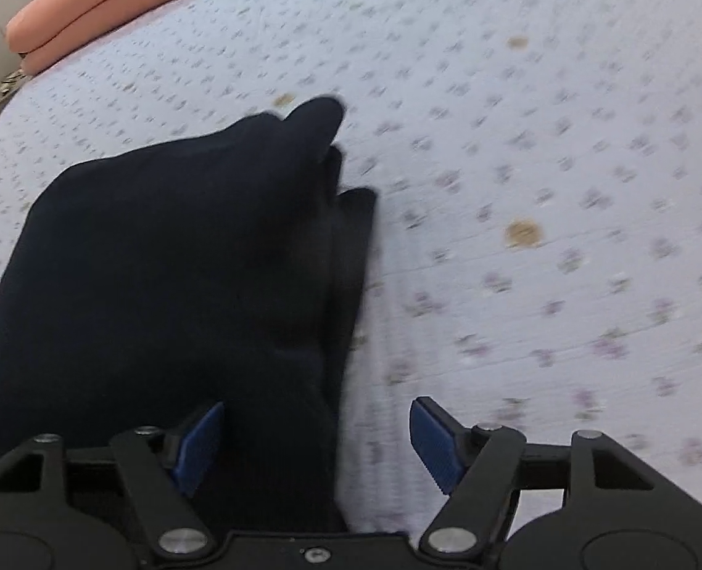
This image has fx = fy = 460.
Seen from the camera, of the surface at x=488, y=246 and the surface at x=4, y=133 the further one is the surface at x=4, y=133.
The camera depth at the surface at x=71, y=413 is 6 in.
In the comparison between the surface at x=453, y=151 and the surface at x=163, y=371, the closer to the camera is the surface at x=163, y=371.
Of the two, the surface at x=528, y=81 and the surface at x=423, y=257, the farther is the surface at x=528, y=81.
